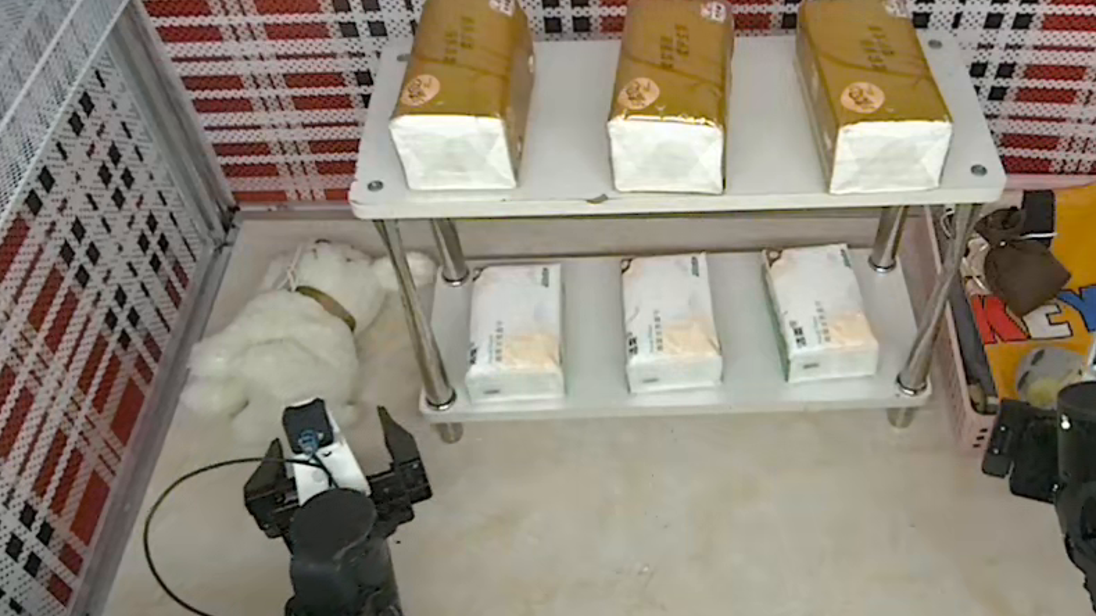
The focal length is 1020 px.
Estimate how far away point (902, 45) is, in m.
0.772
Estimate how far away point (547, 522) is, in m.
0.971
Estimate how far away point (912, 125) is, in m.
0.720
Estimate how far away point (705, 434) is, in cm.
104.0
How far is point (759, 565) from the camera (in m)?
0.948
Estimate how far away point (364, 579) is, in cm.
70.5
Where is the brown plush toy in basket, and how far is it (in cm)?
(1023, 272), 104.4 cm
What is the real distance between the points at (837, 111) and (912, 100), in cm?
5.4
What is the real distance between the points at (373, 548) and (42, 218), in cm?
50.6
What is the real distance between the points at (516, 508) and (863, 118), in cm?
51.1
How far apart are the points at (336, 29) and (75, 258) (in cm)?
35.1
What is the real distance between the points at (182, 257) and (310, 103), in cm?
25.0
